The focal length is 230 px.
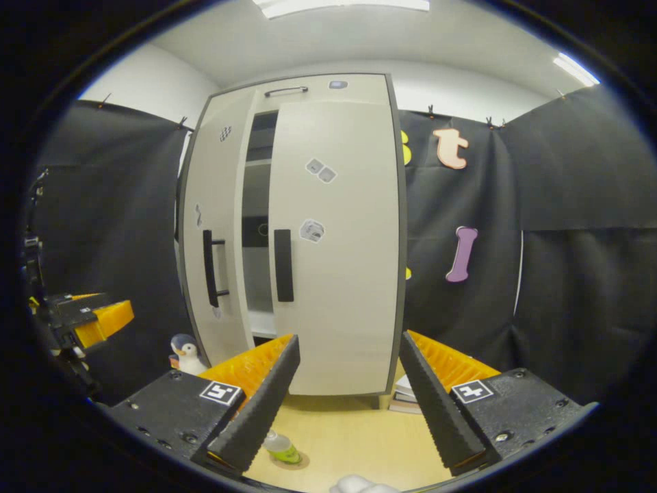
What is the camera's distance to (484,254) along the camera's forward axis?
2.823ft

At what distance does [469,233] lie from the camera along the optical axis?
2.875 feet

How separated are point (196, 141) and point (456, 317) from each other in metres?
1.30

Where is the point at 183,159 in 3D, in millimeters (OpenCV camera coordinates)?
(-856, -574, 979)

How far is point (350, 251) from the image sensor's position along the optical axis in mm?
410

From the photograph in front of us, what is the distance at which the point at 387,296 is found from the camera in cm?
41.9

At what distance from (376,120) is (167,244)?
1.15 m

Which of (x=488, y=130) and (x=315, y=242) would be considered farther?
(x=488, y=130)

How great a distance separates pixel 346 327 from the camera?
16.59 inches

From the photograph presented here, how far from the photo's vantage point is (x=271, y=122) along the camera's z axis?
501 mm

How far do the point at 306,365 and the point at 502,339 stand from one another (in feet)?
3.68

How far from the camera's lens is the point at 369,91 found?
1.325 ft

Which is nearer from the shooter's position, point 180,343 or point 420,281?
point 180,343

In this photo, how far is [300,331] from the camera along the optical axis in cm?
41.8

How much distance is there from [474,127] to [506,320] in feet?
4.03

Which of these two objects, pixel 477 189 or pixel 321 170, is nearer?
pixel 321 170

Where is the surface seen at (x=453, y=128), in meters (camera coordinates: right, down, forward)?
(0.651, -0.730, 0.871)

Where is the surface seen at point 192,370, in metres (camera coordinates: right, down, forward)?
(-0.499, 0.490, 0.548)

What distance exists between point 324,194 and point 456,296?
0.88 m

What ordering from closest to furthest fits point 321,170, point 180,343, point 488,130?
point 321,170
point 180,343
point 488,130

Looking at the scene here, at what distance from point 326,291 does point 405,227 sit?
0.689ft

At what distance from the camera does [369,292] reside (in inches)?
16.41

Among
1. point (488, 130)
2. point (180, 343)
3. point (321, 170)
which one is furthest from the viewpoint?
point (488, 130)
